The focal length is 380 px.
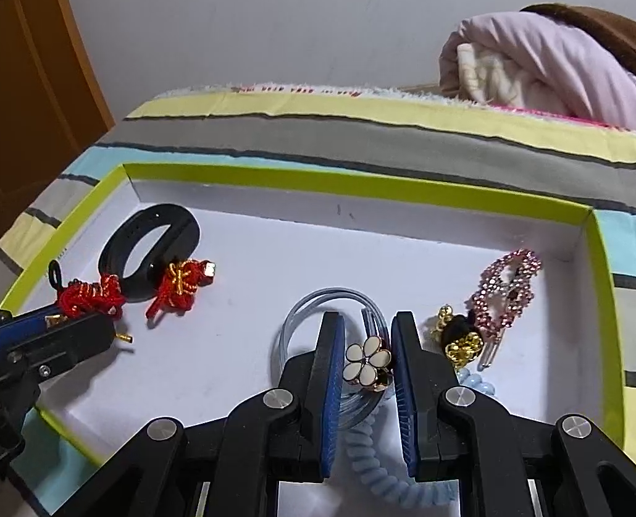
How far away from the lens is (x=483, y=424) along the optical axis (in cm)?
6.7

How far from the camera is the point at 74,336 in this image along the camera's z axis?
12.5 cm

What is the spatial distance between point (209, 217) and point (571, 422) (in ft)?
0.663

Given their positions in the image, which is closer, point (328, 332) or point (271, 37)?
point (328, 332)

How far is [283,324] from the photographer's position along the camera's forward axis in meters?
0.154

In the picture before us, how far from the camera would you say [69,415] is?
0.144 metres

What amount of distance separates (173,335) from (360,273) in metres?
0.093

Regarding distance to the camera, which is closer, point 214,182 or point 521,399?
point 521,399

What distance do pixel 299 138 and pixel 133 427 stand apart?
21.0 cm

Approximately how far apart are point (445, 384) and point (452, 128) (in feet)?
0.658

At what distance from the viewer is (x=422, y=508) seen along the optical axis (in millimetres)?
102

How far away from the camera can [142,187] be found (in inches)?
9.26

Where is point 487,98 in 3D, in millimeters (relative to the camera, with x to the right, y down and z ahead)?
(224, -214, 440)

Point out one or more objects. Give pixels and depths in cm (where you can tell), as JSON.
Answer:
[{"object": "clear hoops", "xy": [304, 314]}, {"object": "white flower charm", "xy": [367, 362], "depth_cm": 11.6}]

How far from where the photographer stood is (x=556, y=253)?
0.483ft

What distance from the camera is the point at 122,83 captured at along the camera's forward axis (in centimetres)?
108.5

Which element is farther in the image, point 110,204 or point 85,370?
point 110,204

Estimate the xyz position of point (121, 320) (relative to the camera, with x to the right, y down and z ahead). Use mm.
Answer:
(-103, 34, 178)
